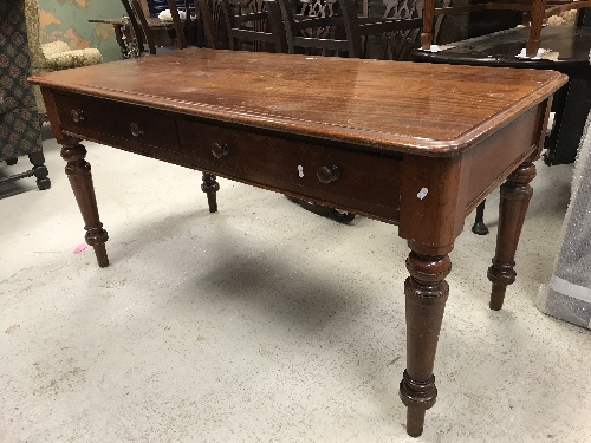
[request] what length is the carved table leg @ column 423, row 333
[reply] 47 centimeters
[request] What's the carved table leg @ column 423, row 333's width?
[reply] 8 centimeters
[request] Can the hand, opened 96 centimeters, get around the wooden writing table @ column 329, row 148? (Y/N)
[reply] N
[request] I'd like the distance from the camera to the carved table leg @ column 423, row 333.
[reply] 192 centimeters
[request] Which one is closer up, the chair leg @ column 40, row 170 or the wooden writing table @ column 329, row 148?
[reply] the wooden writing table
